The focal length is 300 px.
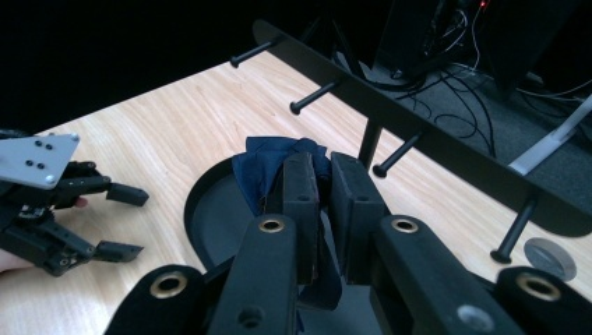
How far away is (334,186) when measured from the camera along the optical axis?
97 millimetres

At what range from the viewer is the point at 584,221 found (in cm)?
14.2

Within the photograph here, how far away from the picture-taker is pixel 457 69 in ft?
5.602

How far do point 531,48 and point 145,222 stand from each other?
1511 millimetres

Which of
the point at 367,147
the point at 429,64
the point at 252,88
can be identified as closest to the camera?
the point at 367,147

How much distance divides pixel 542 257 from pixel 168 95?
1.815ft

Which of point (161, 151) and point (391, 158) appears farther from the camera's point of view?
point (161, 151)

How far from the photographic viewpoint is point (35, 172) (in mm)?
226

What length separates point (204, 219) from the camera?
0.344 metres

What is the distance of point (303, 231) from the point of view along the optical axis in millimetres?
79

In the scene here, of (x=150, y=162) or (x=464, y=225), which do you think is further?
(x=150, y=162)

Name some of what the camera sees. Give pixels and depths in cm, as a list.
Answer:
- black peg rail (447,150): 17.4 cm
- dark blue cloth (270,168): 14.2 cm

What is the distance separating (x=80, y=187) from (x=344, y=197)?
0.319 meters

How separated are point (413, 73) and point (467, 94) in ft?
1.032

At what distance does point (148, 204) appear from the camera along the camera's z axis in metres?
0.359

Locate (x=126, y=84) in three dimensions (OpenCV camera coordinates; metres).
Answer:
(-0.534, -0.262, 0.953)

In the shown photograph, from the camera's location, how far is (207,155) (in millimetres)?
411

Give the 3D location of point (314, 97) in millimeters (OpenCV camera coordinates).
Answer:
(13, -46, 198)
